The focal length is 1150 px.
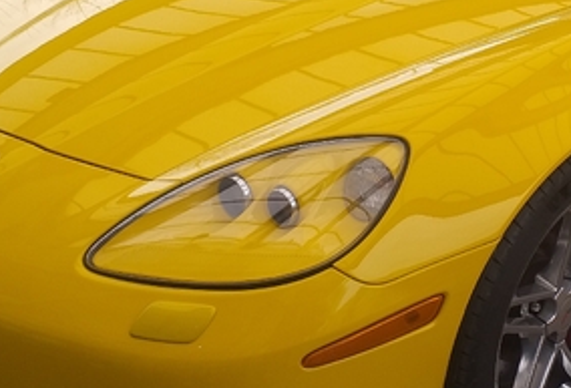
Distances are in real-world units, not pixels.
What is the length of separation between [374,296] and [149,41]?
32.5 inches

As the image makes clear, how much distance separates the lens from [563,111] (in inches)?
83.8

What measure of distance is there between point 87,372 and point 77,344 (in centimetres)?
5

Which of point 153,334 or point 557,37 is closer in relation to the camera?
point 153,334

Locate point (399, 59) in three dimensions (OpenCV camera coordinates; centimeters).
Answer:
(22, -26, 220)

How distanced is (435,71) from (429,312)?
1.60 ft

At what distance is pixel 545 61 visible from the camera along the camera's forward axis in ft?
7.22

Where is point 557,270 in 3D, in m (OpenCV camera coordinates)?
(0.54, 0.15, 2.26)

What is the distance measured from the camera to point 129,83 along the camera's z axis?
2.21m

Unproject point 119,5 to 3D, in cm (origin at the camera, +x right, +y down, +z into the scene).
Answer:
(-36, -41, 255)

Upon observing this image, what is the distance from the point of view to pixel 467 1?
2.45 m

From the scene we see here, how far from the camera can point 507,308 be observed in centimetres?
204

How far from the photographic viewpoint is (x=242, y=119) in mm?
2067

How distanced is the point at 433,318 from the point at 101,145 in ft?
2.14

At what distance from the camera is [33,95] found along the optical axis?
2229mm

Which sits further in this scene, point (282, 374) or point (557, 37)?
point (557, 37)

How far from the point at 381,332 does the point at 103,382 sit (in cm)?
44

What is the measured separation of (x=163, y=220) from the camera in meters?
1.90

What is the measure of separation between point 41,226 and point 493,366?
0.82 metres

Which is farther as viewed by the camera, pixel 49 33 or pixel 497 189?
pixel 49 33

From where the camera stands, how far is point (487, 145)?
201 centimetres
